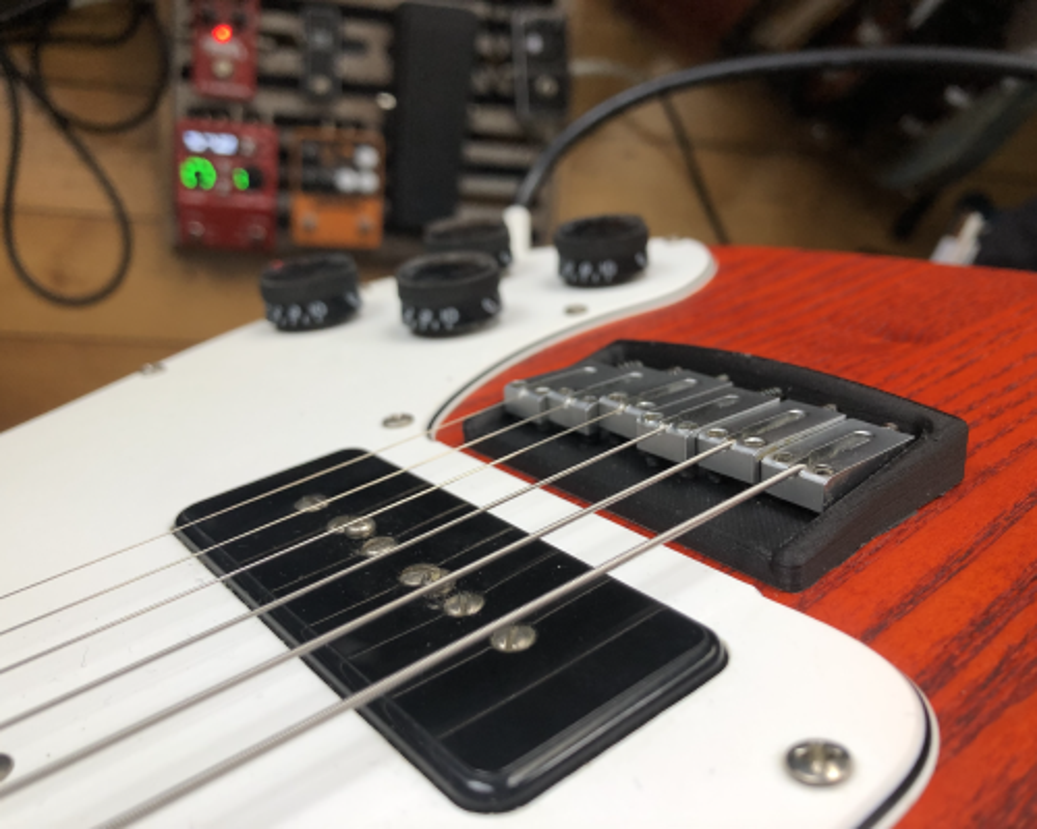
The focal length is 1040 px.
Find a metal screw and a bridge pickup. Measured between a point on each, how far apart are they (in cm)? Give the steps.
Metal screw: at (818, 761), depth ≈ 11.7 cm
Bridge pickup: at (484, 687), depth ≈ 12.4 cm
Difference in the image plane ≈ 3.8 cm
Depth difference = 12.4 - 11.7 = 0.7 cm
Total distance = √(difference in the image plane² + depth difference²) = √(3.8² + 0.7²) = 3.9 cm
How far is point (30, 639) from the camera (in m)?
0.14
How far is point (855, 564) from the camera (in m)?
0.14
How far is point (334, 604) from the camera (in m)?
0.14
